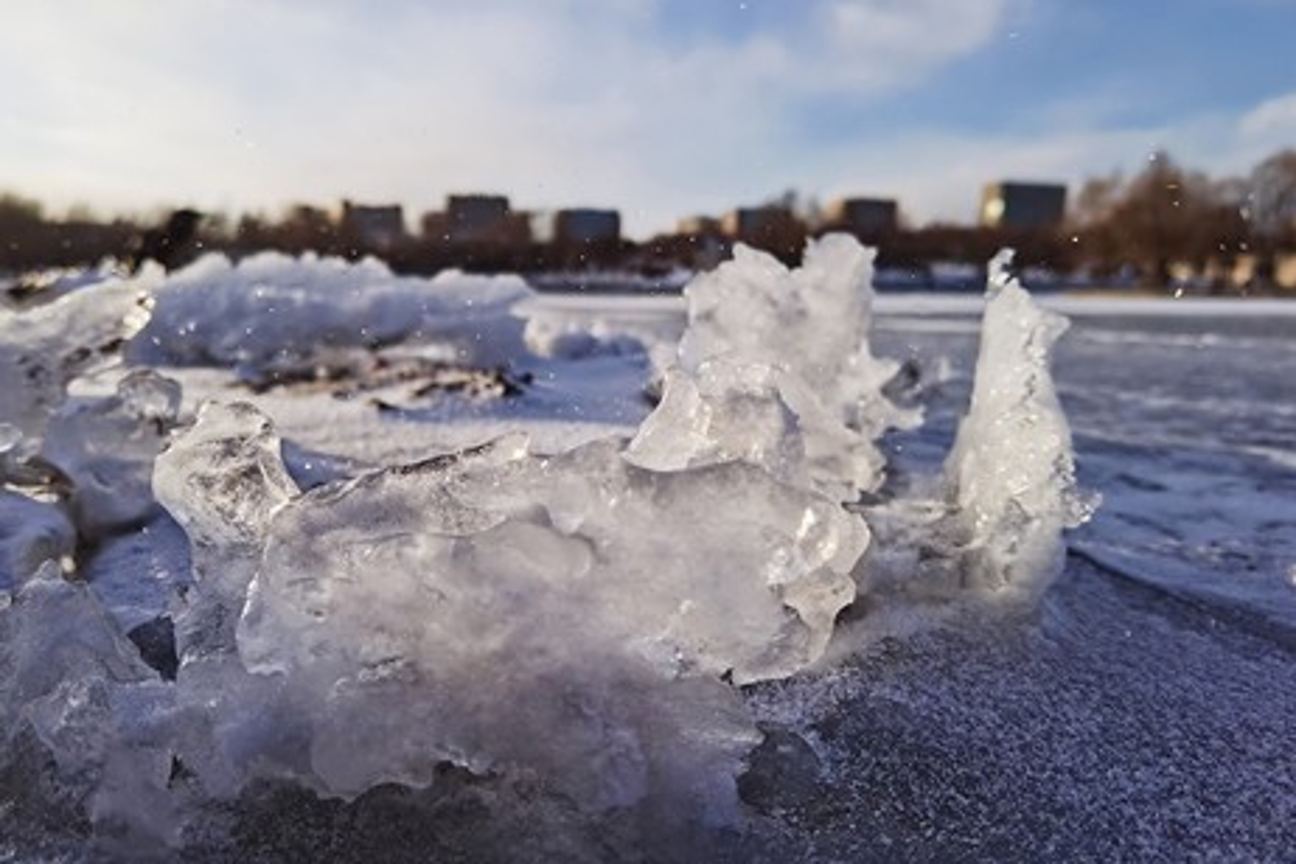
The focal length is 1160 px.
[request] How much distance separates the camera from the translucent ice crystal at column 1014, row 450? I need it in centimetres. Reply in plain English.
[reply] The z-distance from the camera to the translucent ice crystal at column 1014, row 450 is 33.6 centimetres.
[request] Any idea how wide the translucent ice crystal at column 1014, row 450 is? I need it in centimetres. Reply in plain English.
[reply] The real-world width of the translucent ice crystal at column 1014, row 450 is close to 3.5 centimetres.
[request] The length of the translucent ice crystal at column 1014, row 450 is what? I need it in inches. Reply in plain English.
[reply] The actual length of the translucent ice crystal at column 1014, row 450 is close to 3.9 inches.
